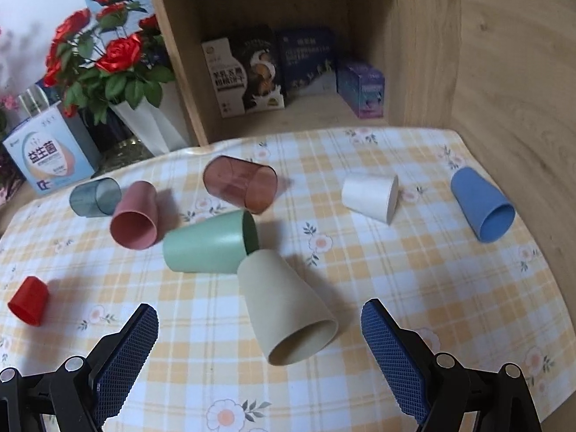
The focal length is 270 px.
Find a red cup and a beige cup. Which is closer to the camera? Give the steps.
Red cup: pixel (248, 185), depth ~ 34.5 cm
Beige cup: pixel (291, 322), depth ~ 20.5 cm
Compare the depths: 20.5 < 34.5
Closer to the camera: beige cup
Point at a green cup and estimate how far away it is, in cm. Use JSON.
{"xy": [213, 245], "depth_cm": 28.9}
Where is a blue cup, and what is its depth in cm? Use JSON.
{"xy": [477, 199], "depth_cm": 27.3}
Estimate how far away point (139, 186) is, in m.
0.402
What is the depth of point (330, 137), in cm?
49.3
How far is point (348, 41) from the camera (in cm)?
61.2
